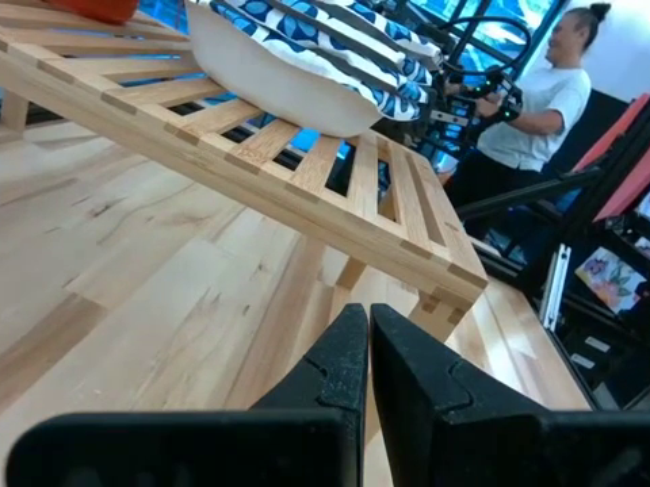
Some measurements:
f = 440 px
Question: I'm checking: the surface at x=493, y=253 further than 20 in from the camera?
Answer: yes

Question: Which is farther from the spot the photo was taken from, the surface at x=149, y=180 or the surface at x=123, y=202?
Answer: surface at x=149, y=180

Question: Compare the depth of the surface at x=264, y=263 and the surface at x=134, y=252. Which is farther?
Answer: surface at x=264, y=263

Question: what depth is the surface at x=271, y=229 at
(in inches)
Answer: 23.0

